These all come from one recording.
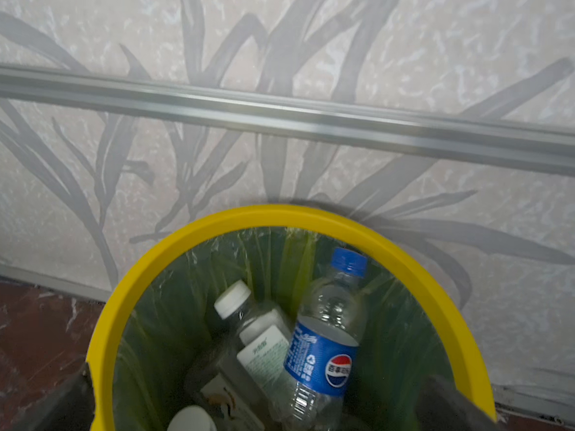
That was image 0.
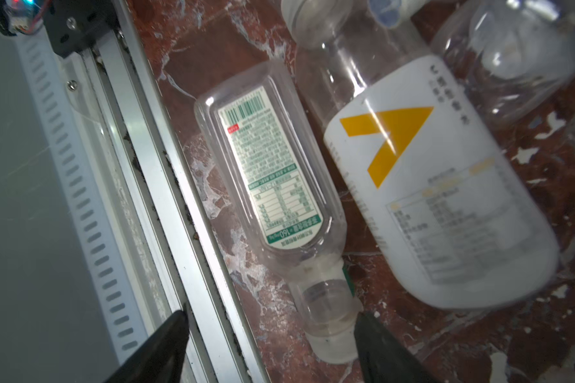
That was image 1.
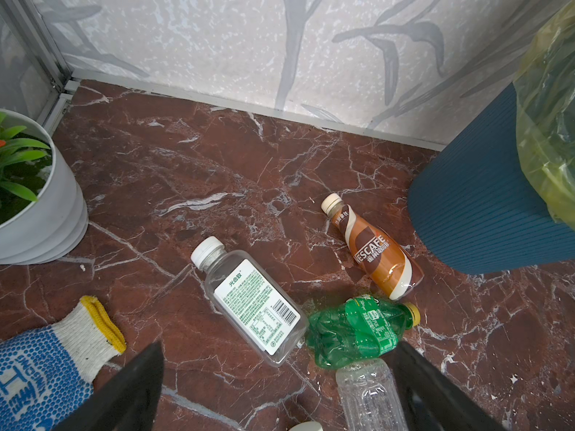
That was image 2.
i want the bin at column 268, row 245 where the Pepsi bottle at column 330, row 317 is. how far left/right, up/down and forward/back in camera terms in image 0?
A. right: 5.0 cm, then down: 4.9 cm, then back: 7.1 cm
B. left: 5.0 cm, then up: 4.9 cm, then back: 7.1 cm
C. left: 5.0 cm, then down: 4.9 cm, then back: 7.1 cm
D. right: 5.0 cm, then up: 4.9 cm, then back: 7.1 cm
A.

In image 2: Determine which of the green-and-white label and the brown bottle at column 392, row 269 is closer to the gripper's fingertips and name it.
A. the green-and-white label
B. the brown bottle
A.

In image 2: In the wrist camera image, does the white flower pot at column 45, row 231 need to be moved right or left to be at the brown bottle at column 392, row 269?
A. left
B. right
B.

